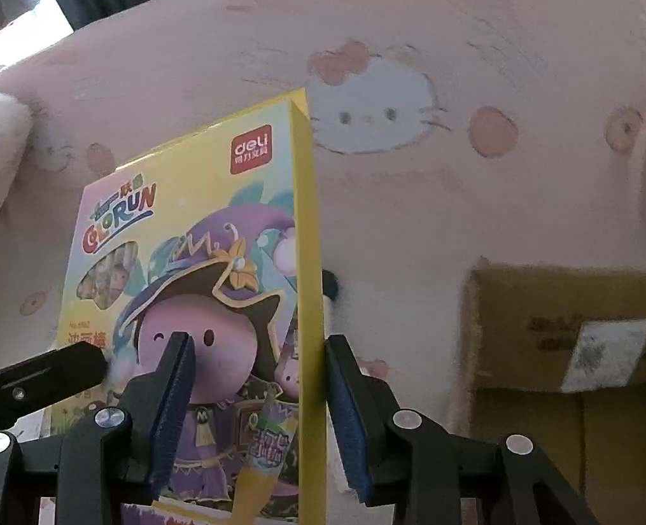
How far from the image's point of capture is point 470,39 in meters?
0.413

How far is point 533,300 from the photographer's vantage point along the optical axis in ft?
0.901

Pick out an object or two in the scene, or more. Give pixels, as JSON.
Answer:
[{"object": "open cardboard box", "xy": [603, 372]}]

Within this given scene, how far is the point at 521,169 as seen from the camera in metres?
0.474

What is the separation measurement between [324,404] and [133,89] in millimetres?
582

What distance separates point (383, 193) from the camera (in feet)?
1.704

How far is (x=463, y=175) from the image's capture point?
0.494m

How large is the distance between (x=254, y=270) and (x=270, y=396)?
0.125 feet

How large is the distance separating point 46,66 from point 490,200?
2.491 feet

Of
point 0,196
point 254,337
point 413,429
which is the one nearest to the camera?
point 413,429

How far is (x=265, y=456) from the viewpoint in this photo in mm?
99

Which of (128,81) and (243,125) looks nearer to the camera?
(243,125)

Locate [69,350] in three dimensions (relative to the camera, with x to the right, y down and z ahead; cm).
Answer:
(-8.8, 3.3, 11.5)

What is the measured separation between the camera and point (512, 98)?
439 mm

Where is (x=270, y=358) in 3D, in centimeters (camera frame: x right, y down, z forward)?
(-1.4, 2.7, 10.8)

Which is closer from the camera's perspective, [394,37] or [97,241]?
[97,241]

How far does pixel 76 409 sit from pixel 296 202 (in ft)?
0.385

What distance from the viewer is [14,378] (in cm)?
9.4
